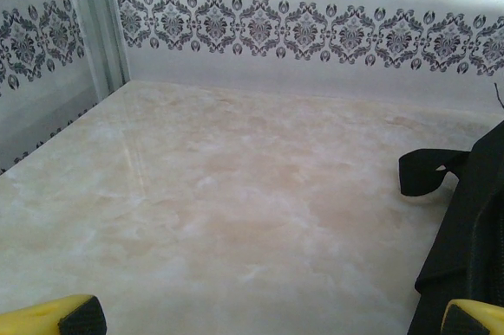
forward distance from fingertips along the tool axis to the black strap near column 427, row 166 - 18.3 cm.
left/right shift for the black strap near column 427, row 166 - Right by 12.3 cm.
